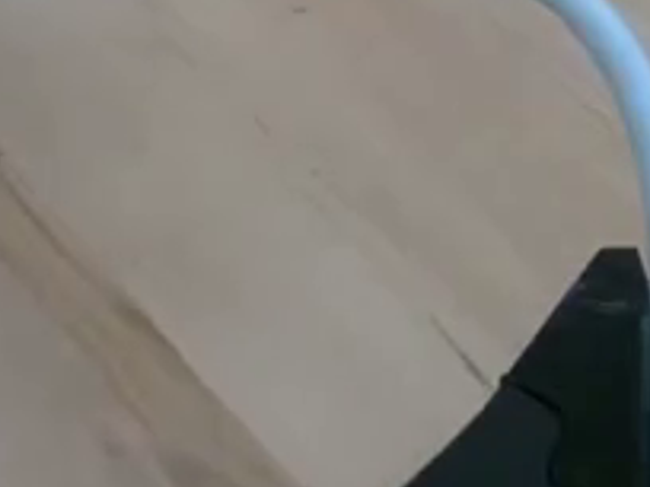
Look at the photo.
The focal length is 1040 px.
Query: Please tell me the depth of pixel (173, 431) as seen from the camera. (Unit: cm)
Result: 20.6
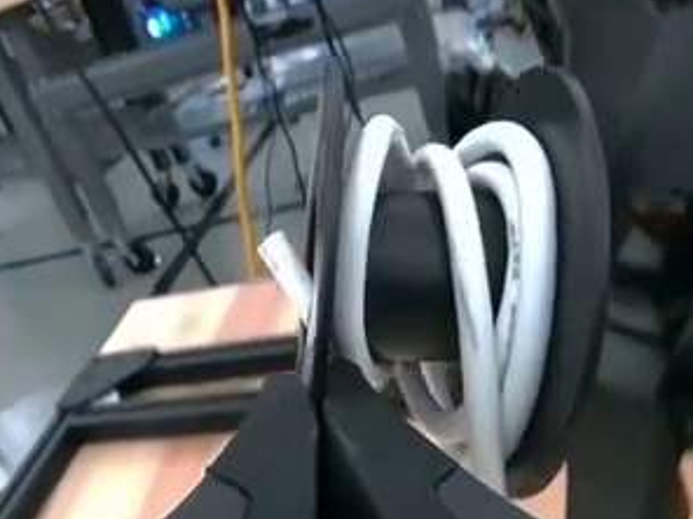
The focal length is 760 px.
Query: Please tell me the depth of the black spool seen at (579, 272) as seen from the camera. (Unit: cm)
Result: 10.9
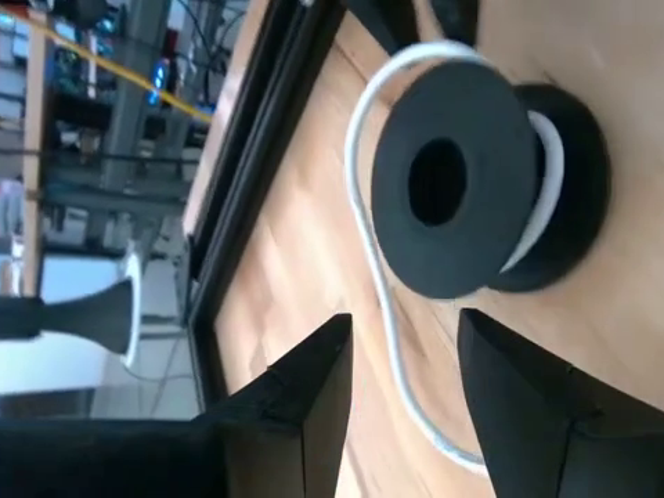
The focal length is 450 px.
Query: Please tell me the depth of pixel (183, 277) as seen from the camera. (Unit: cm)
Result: 43.2
